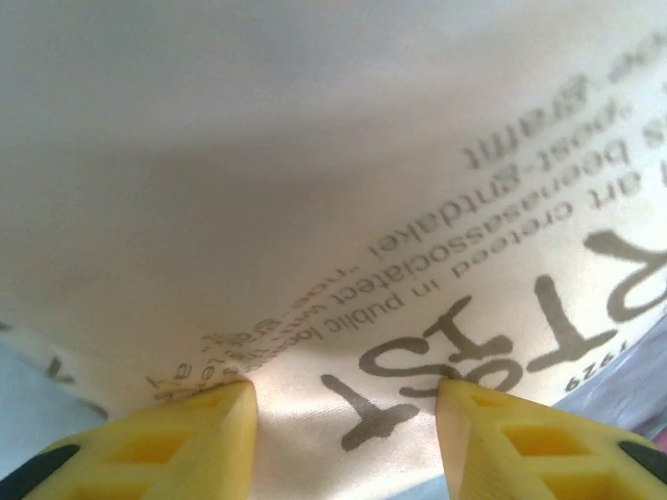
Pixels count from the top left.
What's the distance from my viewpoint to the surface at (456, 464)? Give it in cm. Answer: 8.0
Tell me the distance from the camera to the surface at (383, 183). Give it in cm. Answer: 6.8
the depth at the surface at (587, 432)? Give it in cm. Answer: 6.6
